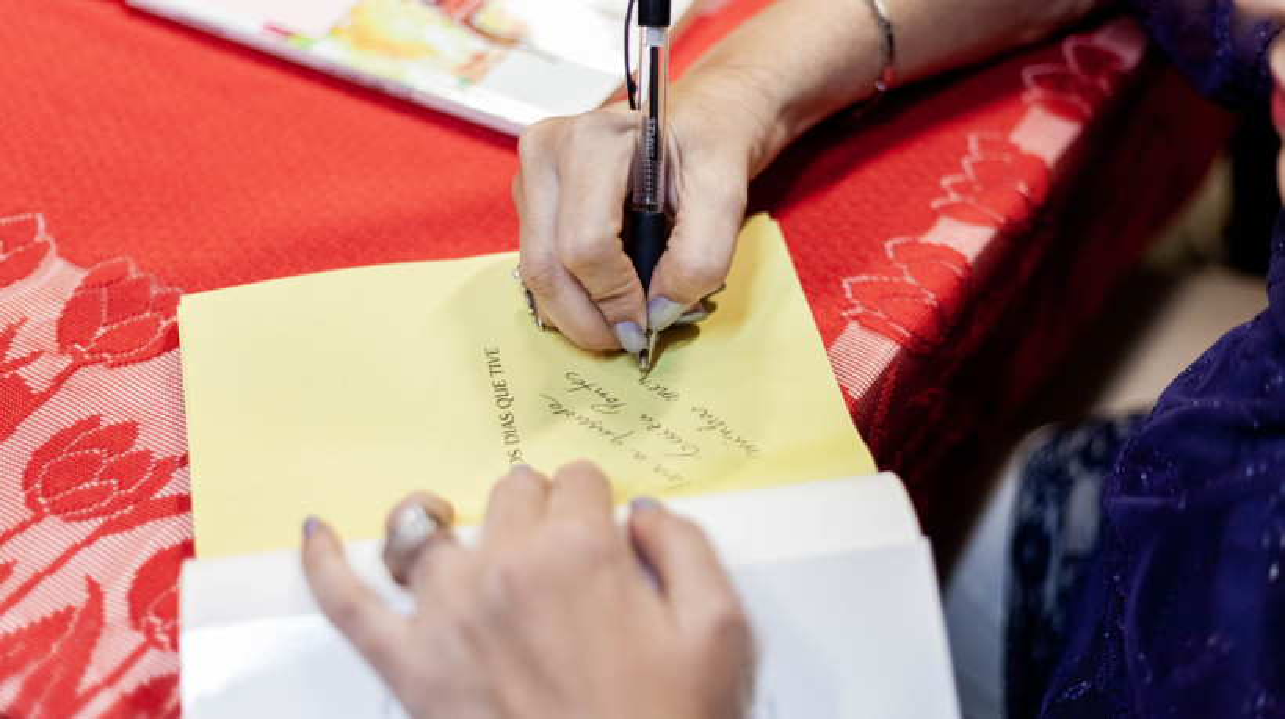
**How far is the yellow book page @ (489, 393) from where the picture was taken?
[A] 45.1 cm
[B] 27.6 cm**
A

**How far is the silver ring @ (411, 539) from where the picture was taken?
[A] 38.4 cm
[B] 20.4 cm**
A

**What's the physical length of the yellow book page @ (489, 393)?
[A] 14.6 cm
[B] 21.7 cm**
B

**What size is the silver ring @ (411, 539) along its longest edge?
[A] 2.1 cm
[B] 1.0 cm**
A

